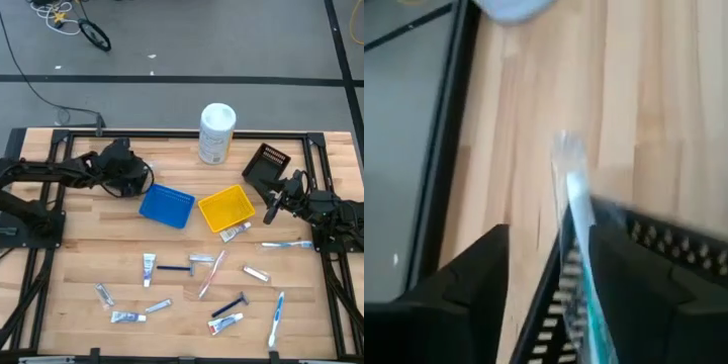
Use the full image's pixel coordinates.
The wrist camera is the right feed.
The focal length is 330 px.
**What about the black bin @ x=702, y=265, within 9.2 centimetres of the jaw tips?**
Yes

